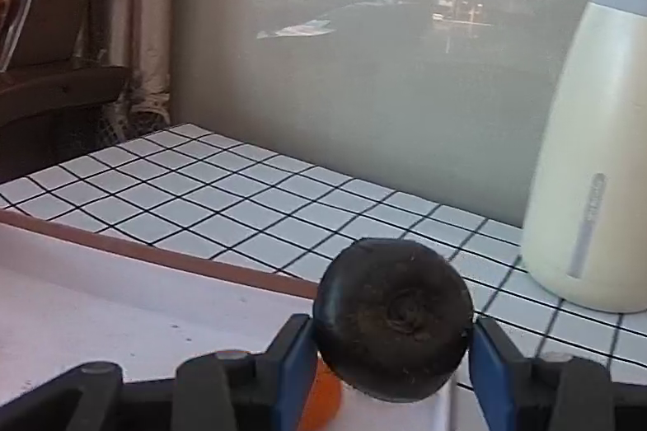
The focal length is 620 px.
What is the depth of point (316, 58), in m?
0.650
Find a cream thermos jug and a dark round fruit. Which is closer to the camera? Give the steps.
Cream thermos jug: at (625, 156), depth ~ 39.4 cm
Dark round fruit: at (392, 311), depth ~ 13.7 cm
Depths: 13.7 < 39.4
Answer: dark round fruit
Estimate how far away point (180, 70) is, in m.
0.741
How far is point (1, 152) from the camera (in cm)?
56.5
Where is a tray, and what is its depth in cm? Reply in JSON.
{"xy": [63, 297], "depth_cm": 34.8}
